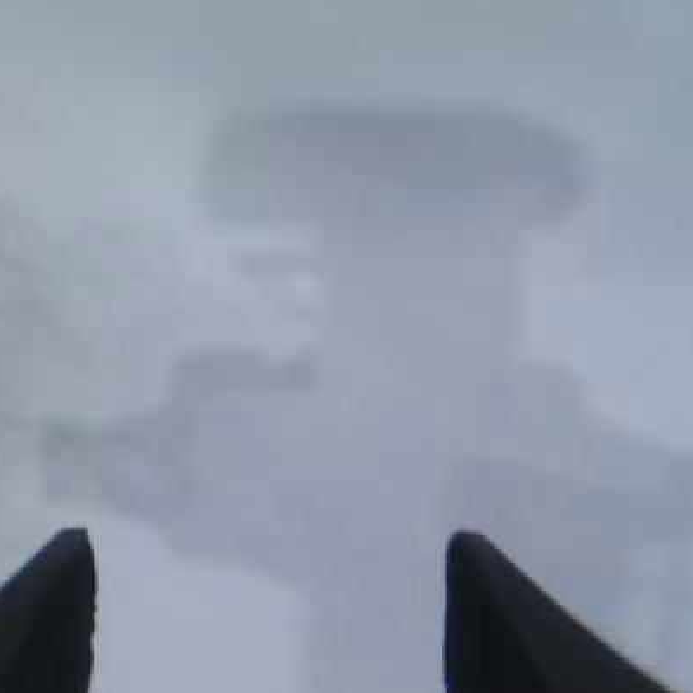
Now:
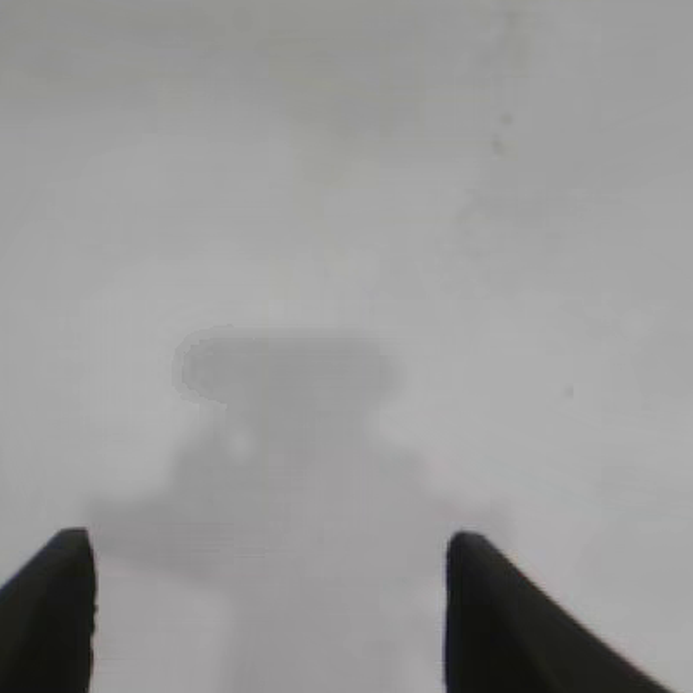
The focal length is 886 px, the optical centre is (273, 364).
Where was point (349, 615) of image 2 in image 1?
out of view
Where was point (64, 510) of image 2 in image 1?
out of view
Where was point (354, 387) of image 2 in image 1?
out of view
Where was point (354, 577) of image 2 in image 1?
out of view
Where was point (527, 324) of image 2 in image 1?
out of view
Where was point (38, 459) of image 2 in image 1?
out of view
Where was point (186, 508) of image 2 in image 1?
out of view
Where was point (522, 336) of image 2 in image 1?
out of view
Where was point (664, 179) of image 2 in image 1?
out of view
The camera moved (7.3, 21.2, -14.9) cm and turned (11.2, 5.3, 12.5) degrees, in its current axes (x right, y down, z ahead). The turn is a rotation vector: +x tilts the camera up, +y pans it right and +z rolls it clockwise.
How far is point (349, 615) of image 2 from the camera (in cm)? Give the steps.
Same point in image 1: out of view, so can't triangulate
Depth by eye ≈ 36.3 cm
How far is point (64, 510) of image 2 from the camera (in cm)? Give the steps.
Same point in image 1: out of view, so can't triangulate
Depth by eye ≈ 36.3 cm
